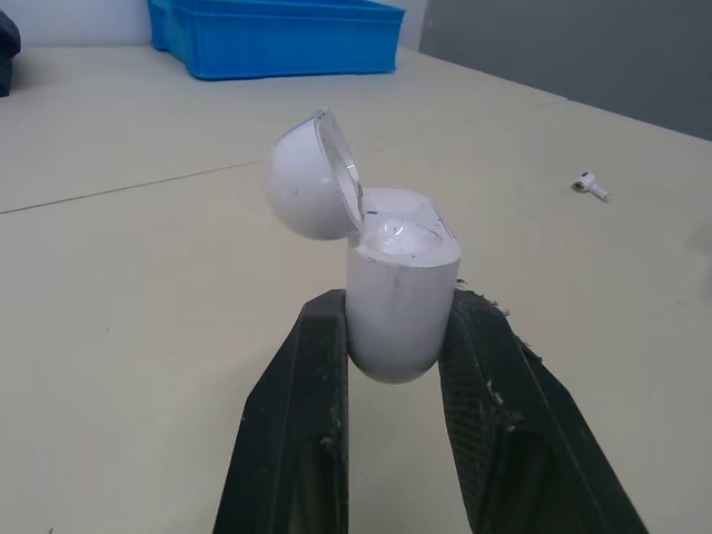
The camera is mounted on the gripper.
Quick check: how far is point [358, 261] from the white earbud case at [403, 290]? Give it in centimeters. -> 0.9 centimeters
Give an estimate of the distance between point [542, 199] and the lid at [308, 178]. Give it in centimeters. -> 29.5 centimeters
The lid at [308, 178] or point [95, 315]: which one is farther away from the camera? -> point [95, 315]
If you stretched a string from point [306, 160] straight to point [95, 315], how long would it be? Give it in centimeters. -> 15.2 centimeters
Depth estimate for the white earbud case at [403, 290], please. Give it in centimeters. -> 7.3 centimeters
Estimate, in the real 3D scene, the distance from point [167, 189] to point [397, 22]. Give it in centimeters. -> 43.5 centimeters
Where along the depth axis is point [397, 22], counting from the camera? Give it in centimeters. -> 56.7 centimeters
